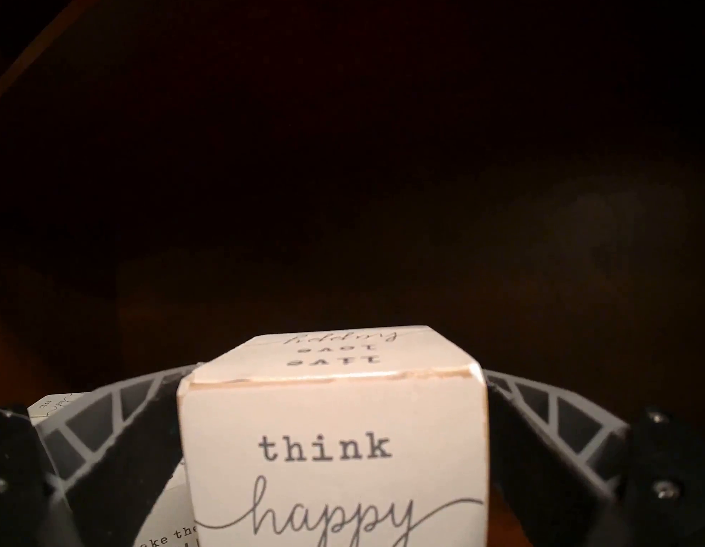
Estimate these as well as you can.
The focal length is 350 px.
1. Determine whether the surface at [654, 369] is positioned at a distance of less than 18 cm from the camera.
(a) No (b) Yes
(a) No
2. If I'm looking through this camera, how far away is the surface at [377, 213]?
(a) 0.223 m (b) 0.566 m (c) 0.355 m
(c) 0.355 m
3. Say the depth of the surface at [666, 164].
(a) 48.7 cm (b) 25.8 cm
(b) 25.8 cm
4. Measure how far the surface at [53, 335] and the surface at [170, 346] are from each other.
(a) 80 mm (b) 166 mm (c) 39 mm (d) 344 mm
(b) 166 mm
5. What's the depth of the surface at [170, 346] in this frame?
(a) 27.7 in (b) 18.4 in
(b) 18.4 in
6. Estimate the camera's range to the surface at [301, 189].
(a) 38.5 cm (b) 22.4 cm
(a) 38.5 cm
